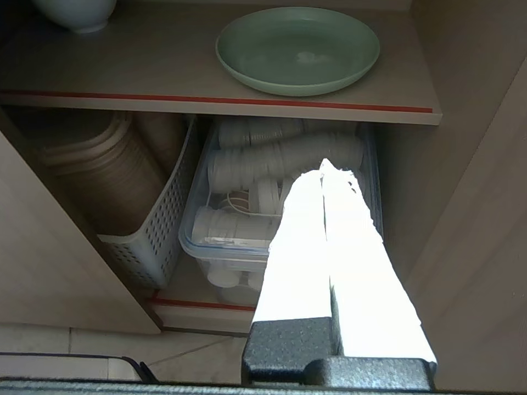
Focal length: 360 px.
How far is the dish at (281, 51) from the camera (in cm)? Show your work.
Actual span ≈ 19.8 cm
Endpoints: (216, 49), (378, 54)
Span in pixels = sqrt((378 - 216)^2 + (54 - 49)^2) = 162 px
Distance from the camera = focal length * actual span / span in pixels = 360 * 19.8 / 162 = 44.0 cm
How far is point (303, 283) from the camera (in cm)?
8.0
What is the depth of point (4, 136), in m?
0.299
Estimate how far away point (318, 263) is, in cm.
8.5
